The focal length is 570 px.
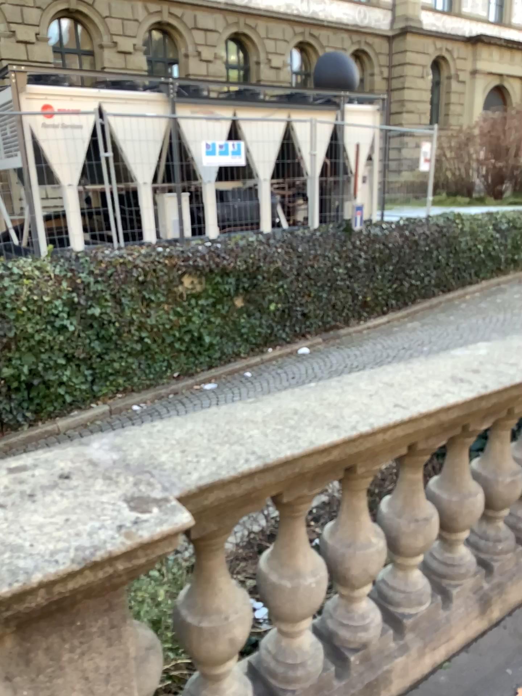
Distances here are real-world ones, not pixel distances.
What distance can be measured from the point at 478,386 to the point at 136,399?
978mm

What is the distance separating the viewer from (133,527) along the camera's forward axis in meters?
0.96

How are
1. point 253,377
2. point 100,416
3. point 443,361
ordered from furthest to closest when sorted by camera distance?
point 443,361 → point 253,377 → point 100,416

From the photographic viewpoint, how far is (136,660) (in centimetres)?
112

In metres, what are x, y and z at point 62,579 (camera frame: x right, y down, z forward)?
(-0.31, 0.37, 0.89)

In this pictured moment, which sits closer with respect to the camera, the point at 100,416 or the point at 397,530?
the point at 100,416

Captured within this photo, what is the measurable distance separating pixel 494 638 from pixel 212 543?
1417 mm

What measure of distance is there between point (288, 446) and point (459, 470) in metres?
1.03

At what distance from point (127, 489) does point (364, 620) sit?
43.0 inches

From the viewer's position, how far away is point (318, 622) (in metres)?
1.71

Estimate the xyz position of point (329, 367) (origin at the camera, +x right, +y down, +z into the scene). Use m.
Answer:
(0.22, 0.09, 1.83)

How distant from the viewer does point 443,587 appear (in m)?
2.06

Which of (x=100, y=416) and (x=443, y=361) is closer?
(x=100, y=416)

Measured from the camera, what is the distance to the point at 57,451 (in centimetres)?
119

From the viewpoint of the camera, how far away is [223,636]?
1.38 m

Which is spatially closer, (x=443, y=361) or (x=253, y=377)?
(x=253, y=377)

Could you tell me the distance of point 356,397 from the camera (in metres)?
1.56

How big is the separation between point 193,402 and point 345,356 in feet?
2.09

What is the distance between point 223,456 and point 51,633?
437 millimetres

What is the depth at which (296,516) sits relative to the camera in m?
1.53

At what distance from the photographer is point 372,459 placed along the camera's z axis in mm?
1558

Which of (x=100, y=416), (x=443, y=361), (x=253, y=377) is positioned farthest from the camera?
(x=443, y=361)

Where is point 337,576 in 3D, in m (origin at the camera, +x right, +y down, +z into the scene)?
(0.23, 0.70, 1.70)
